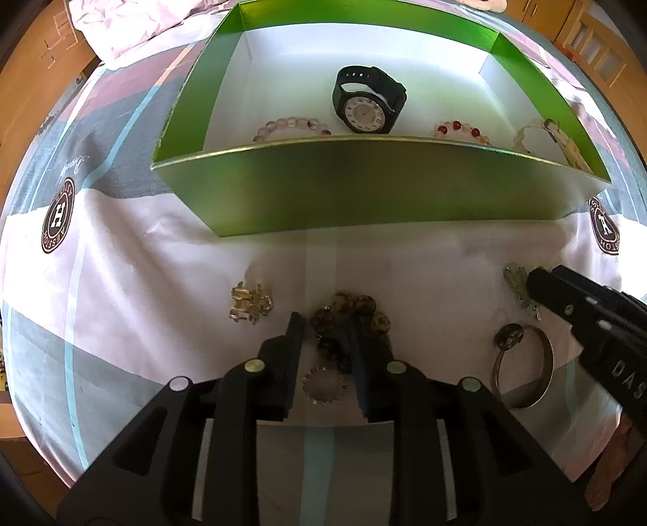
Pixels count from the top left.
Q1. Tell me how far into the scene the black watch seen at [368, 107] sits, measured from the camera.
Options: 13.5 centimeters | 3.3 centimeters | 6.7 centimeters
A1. 13.5 centimeters

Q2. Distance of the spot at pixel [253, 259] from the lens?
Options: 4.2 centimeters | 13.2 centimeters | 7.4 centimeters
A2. 13.2 centimeters

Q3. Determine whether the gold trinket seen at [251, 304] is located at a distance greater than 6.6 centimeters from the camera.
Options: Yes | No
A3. Yes

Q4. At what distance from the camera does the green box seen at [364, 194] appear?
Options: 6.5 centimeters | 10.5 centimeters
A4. 10.5 centimeters

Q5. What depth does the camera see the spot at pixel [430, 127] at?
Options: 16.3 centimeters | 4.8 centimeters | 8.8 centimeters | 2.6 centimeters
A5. 16.3 centimeters

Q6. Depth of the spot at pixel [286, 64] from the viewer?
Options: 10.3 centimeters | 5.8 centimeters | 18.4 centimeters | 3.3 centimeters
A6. 18.4 centimeters

